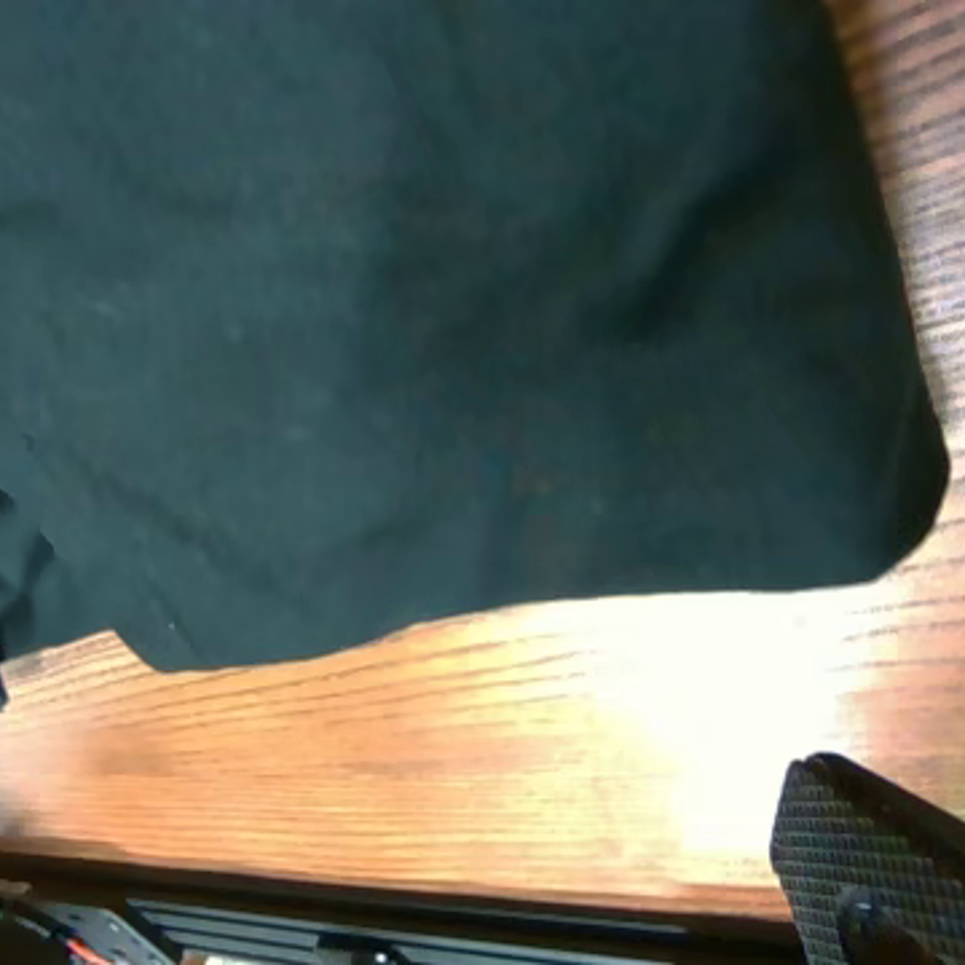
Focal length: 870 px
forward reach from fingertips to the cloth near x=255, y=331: 11.8cm
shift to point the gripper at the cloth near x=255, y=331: 2.7cm left, then 2.1cm up
